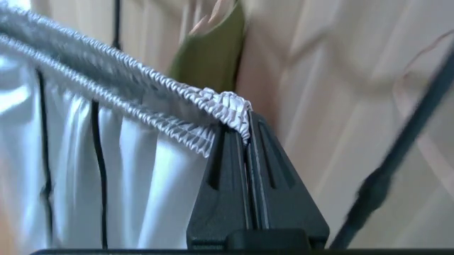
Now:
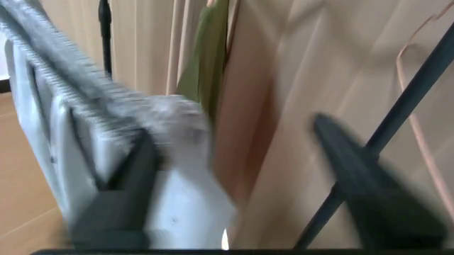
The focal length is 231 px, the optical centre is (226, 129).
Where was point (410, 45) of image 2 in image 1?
[408, 73]
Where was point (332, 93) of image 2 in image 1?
[334, 121]
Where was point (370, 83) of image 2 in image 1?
[371, 111]
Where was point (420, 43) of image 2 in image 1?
[414, 73]
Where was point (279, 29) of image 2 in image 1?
[282, 61]
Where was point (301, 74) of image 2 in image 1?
[303, 103]
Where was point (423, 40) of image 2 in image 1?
[417, 71]
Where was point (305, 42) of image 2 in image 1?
[306, 73]
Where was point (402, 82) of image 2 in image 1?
[402, 109]
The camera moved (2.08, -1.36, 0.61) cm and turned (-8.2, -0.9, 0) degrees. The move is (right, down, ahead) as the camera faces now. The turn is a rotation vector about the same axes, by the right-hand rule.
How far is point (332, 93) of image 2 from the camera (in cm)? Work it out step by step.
In image 1: (334, 121)
Lens distortion: small
Corrected for the turn = (334, 121) rotated by (8.2, 0.9, 0) degrees = (340, 87)
Shift in x = 340 - 332 = 8 px, too small to triangulate
Depth by eye ~ 48.8 cm
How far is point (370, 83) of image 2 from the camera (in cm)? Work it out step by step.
In image 1: (371, 111)
Lens distortion: small
Corrected for the turn = (371, 111) rotated by (8.2, 0.9, 0) degrees = (379, 77)
Shift in x = 379 - 370 = 9 px, too small to triangulate
Depth by eye ~ 43.4 cm
